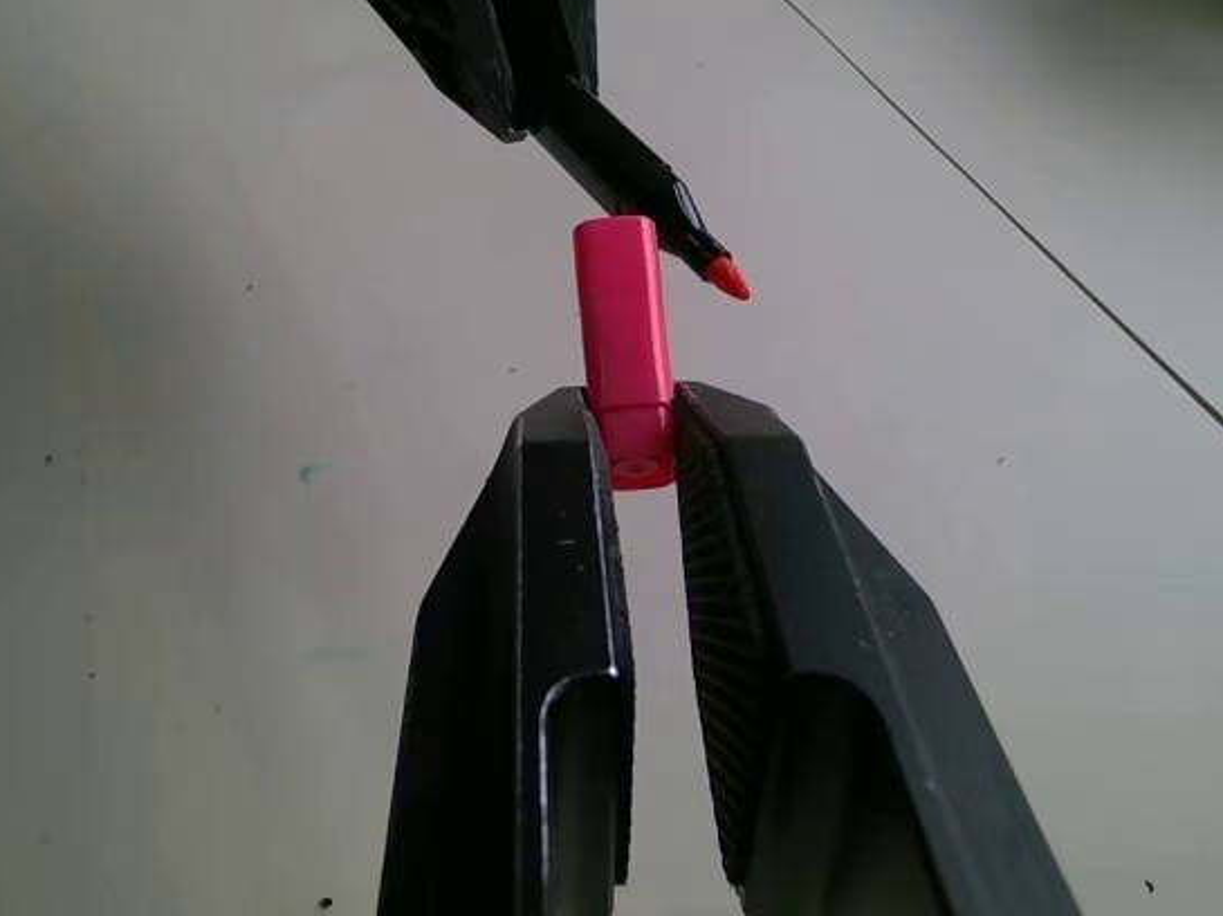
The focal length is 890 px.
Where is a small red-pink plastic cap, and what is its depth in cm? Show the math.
Location: (618, 263)
Edges: (614, 219), (639, 487)
Span in the image = √((639 - 614)² + (487 - 219)²) = 269 px
Actual span ≈ 3.3 cm
Depth = focal length × actual span / span in the image = 890 × 3.3 / 269 = 10.9 cm
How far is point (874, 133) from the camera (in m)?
0.278
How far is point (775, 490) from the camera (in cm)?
7.1
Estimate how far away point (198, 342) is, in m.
0.220
